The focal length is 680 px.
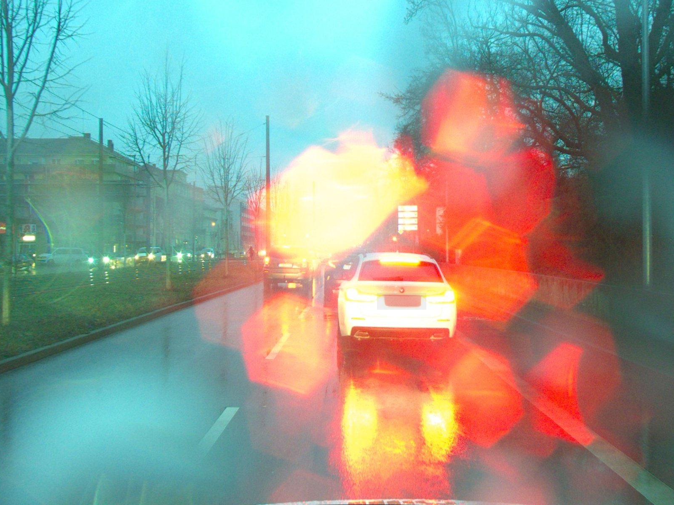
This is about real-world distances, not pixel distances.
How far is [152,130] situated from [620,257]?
13.9 m

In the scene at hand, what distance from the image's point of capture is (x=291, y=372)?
9613mm

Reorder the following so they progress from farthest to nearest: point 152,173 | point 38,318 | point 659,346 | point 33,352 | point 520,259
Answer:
point 520,259 > point 152,173 > point 38,318 > point 659,346 > point 33,352

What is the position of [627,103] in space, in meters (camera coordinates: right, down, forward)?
(6.89, -3.37, 15.83)

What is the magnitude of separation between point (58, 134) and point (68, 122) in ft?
0.84

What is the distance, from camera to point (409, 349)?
966cm

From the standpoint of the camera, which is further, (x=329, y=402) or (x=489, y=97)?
(x=489, y=97)

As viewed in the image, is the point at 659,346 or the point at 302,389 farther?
the point at 659,346

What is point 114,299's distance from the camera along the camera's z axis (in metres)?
18.6

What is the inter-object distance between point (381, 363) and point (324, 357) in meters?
0.81

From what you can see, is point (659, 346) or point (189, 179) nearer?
point (659, 346)

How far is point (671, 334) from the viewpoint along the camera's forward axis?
33.4 feet

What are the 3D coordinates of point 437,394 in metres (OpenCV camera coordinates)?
(1.43, 1.92, 9.61)

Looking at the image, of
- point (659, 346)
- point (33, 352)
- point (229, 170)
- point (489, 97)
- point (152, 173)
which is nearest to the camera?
point (33, 352)

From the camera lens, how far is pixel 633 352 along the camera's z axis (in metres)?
9.73

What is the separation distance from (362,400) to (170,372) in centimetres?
272

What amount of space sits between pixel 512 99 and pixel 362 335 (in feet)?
50.5

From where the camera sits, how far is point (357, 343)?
9.69m

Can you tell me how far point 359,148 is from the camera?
62678 mm

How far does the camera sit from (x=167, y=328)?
13.2 meters

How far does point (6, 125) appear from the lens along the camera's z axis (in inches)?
448

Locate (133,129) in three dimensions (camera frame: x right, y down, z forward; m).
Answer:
(-6.20, -3.59, 21.01)

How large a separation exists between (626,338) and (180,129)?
15.2 meters
